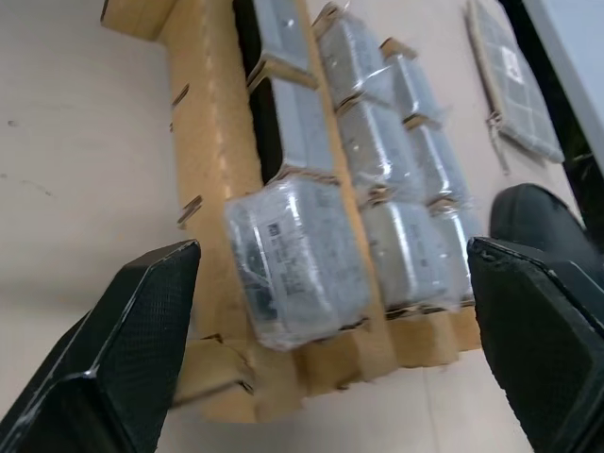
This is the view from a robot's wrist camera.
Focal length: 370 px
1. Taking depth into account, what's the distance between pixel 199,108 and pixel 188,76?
about 1.8 centimeters
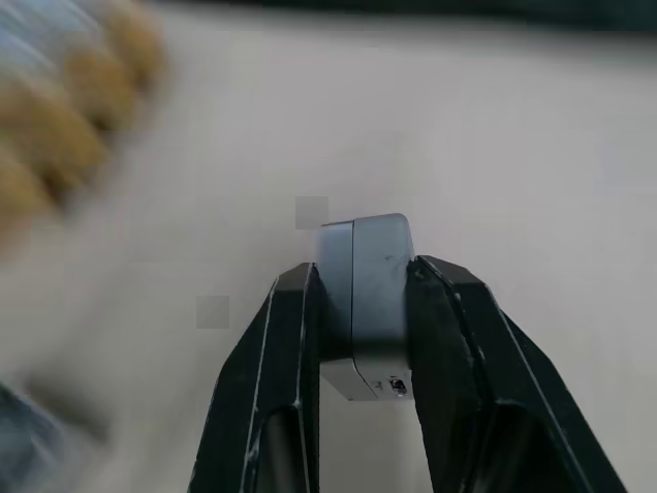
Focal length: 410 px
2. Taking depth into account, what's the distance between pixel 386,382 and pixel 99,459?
about 9.2 centimeters
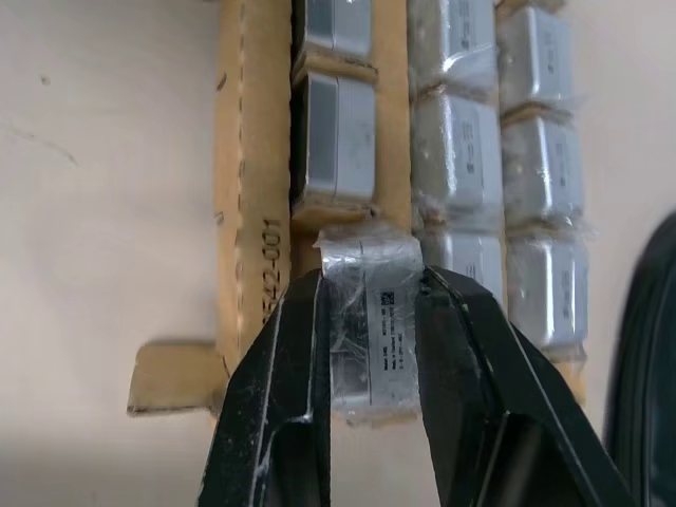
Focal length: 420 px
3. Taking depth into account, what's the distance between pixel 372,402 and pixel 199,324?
about 6.7 centimeters
